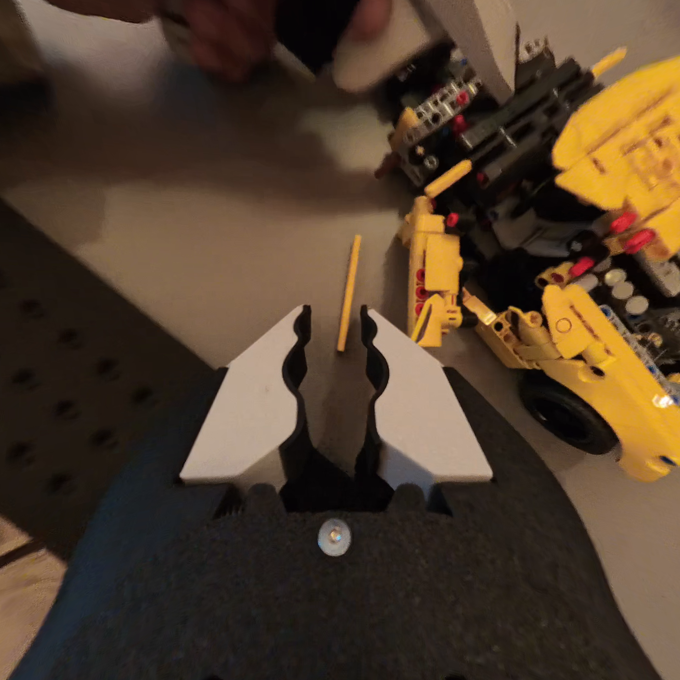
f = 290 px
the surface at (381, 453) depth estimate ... 0.070m
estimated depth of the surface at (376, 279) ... 0.164m
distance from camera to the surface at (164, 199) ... 0.155m
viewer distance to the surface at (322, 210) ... 0.162m
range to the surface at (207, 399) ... 0.082m
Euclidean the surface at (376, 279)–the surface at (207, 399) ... 0.113m
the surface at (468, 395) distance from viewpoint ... 0.084m
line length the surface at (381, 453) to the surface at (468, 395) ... 0.033m
